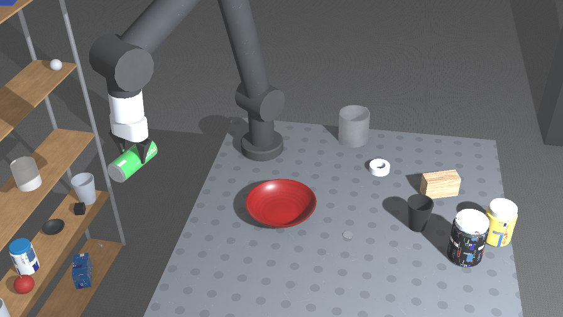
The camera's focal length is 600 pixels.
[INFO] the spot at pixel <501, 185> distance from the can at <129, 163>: 100 cm
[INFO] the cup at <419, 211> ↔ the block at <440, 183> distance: 16 cm
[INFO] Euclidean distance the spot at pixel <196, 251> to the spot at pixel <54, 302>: 120 cm
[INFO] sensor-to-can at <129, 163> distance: 142 cm
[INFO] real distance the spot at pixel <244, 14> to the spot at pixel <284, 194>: 49 cm
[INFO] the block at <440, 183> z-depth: 159 cm
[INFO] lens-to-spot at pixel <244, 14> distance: 147 cm
